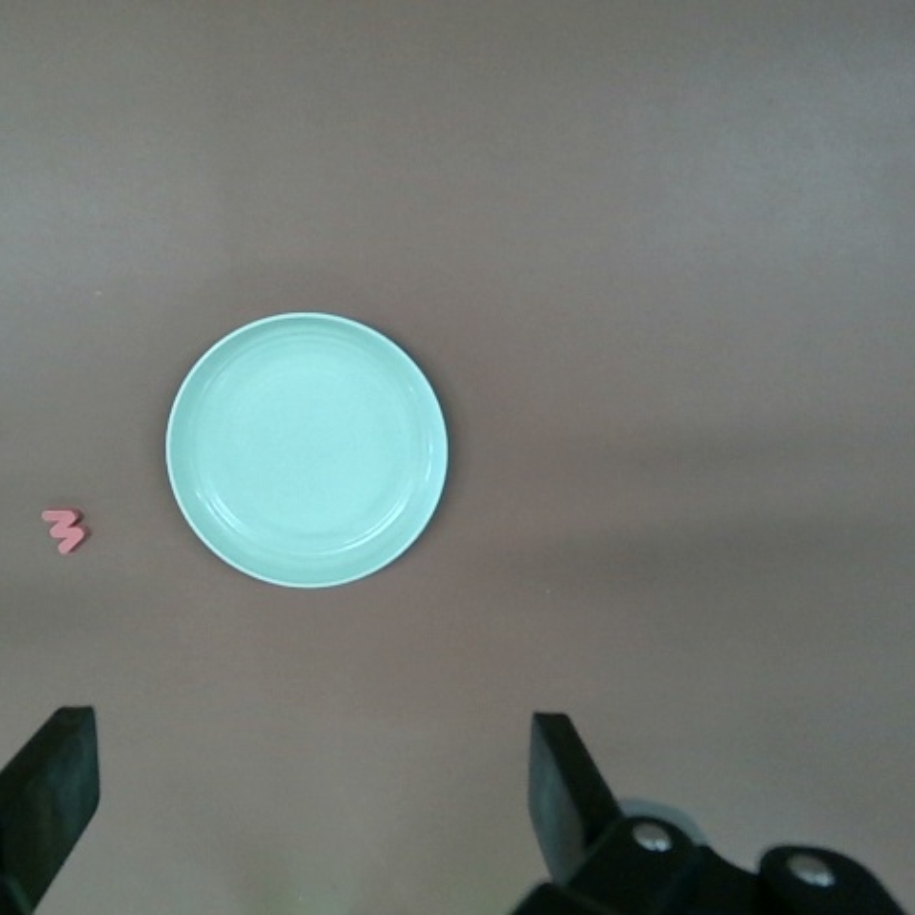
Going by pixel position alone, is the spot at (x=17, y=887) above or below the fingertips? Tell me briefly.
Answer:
The spot at (x=17, y=887) appears below the fingertips in the photo.
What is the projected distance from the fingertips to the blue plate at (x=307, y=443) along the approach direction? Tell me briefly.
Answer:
Approx. 384 millimetres.
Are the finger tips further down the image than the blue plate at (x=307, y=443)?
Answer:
Yes.
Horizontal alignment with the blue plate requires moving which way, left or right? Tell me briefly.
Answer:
Confirmed: left.
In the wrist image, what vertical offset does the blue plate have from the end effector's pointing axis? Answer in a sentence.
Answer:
Move 28 millimetres up.
